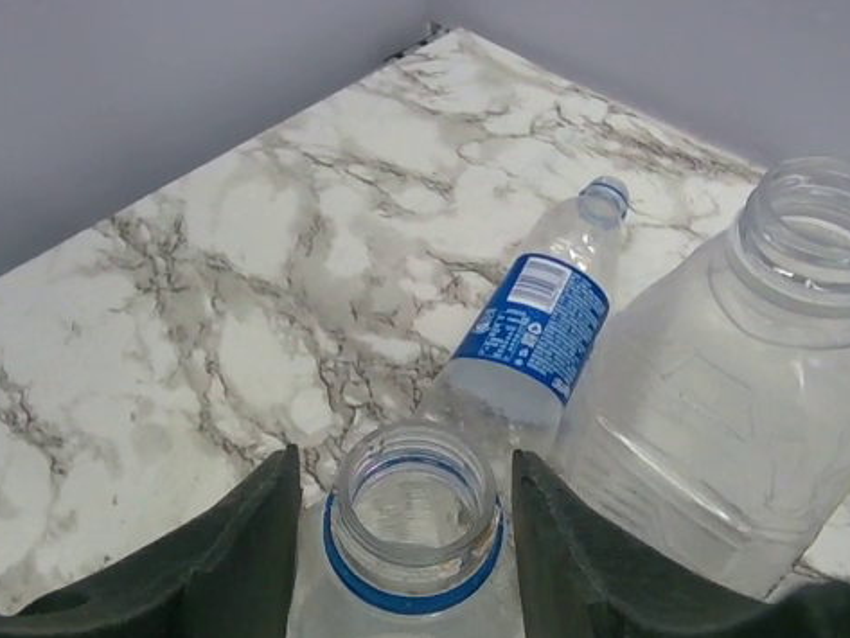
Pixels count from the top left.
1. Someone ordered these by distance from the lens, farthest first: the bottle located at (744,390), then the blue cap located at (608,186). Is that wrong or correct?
wrong
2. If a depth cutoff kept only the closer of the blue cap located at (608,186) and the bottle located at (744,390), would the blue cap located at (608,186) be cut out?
yes
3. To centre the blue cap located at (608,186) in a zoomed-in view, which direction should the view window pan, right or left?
right
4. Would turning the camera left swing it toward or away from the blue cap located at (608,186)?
away from
